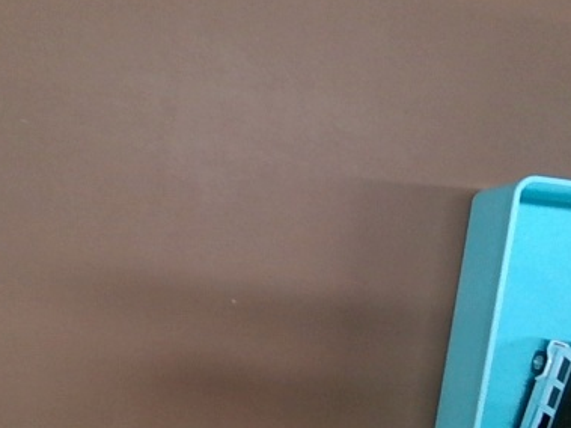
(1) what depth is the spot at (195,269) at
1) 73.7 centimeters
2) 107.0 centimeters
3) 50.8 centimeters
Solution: 3)
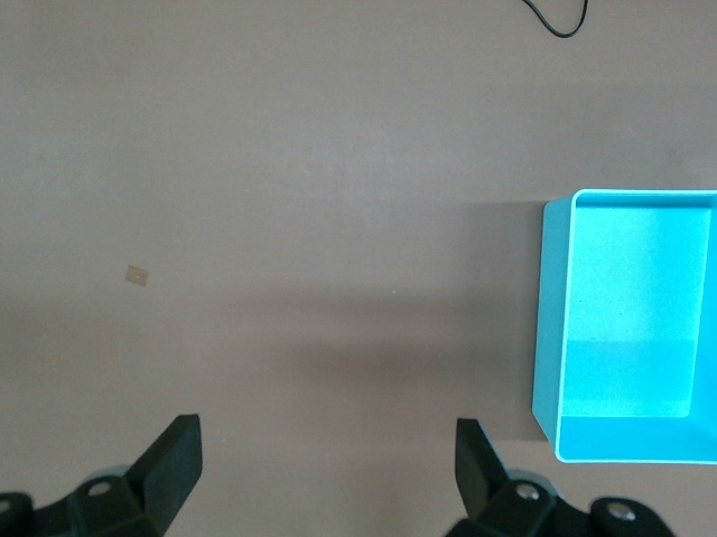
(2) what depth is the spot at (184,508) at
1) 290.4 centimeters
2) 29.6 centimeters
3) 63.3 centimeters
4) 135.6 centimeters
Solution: 3)
